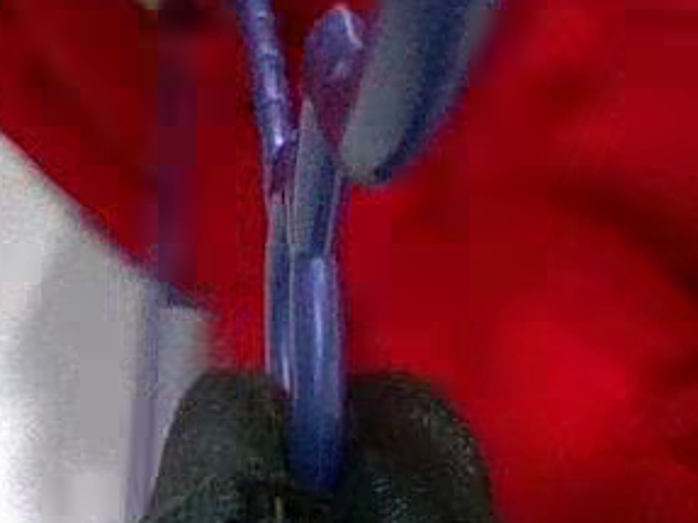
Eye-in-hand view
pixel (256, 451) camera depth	0.075 meters
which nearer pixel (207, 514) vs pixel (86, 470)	pixel (207, 514)
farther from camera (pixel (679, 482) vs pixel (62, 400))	pixel (62, 400)
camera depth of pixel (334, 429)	0.081 meters
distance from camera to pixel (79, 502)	0.200 meters
